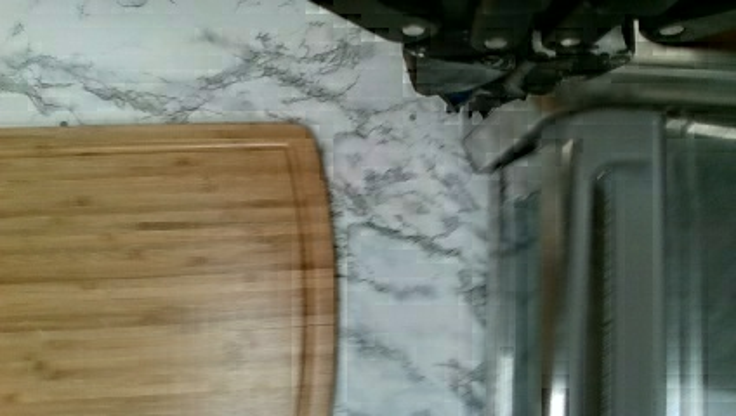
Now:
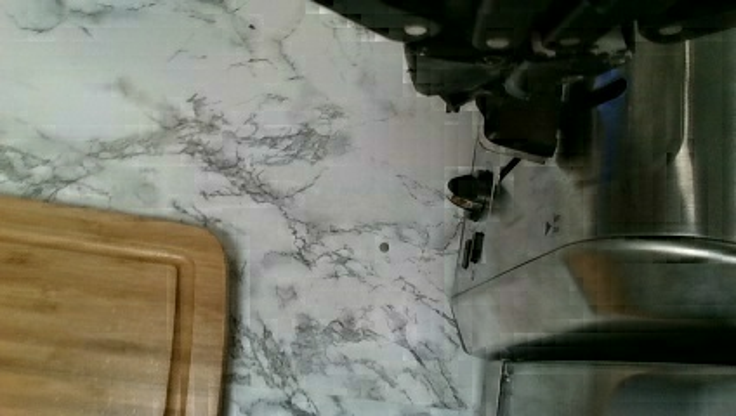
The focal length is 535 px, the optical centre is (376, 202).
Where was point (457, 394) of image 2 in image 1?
[474, 202]
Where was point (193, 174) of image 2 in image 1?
[274, 89]
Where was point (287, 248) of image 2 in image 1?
[348, 129]
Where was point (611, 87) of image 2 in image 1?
out of view
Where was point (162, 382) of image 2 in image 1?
[293, 219]
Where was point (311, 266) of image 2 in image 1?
[366, 138]
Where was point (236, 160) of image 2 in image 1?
[300, 75]
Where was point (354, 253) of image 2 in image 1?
[394, 125]
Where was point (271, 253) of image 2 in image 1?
[339, 134]
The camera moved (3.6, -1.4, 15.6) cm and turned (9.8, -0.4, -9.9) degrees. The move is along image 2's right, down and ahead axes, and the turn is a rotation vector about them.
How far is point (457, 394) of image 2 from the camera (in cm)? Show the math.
Match in image 1: (474, 202)
Lens distortion: small
Corrected for the turn = (474, 202) rotated by (-9.8, 0.4, 9.9) degrees = (470, 312)
Disparity in y = 312 - 394 = -82 px
Pixels from centre = 312 - 202 = 110 px
Depth = (focal length × move down - pixels from centre × move ahead) / disparity = (535 × (-1.4) - 110 × 15.6) / (-82) = (-749 - 1716) / (-82) = -2465 / (-82) = 30.1 cm
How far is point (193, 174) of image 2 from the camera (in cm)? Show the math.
Match in image 1: (274, 89)
Lens distortion: small
Corrected for the turn = (274, 89) rotated by (-9.8, 0.4, 9.9) degrees = (293, 167)
Disparity in x = 293 - 193 = 100 px
Pixels from centre = 293 - 376 = -83 px
Depth = (focal length × move right - pixels from centre × move ahead) / disparity = (535 × 3.6 - (-83) × 15.6) / 100 = (1926 - (-1294.8)) / 100 = 3220.8 / 100 = 32.2 cm
